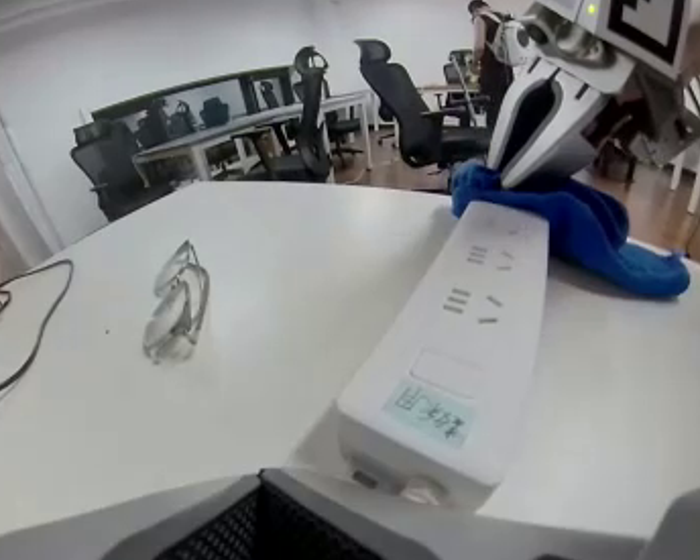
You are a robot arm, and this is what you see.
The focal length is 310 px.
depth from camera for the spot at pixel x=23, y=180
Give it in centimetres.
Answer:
It's about 182.0 centimetres away.
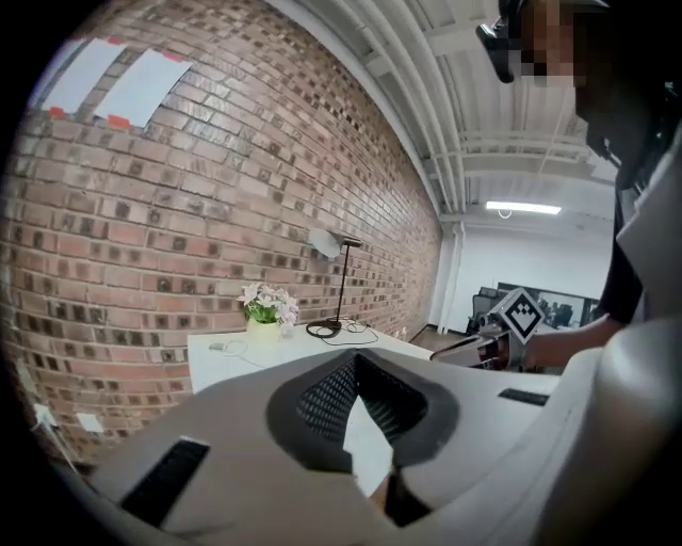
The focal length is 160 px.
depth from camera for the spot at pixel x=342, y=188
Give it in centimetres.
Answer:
It's about 82.4 centimetres away.
